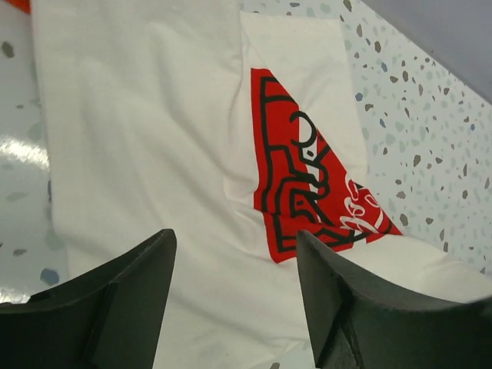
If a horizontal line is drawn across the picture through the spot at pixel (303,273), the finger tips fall above it.
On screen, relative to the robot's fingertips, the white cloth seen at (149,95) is higher.
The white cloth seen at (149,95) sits 29.8 centimeters from the camera.
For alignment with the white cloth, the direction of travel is left.
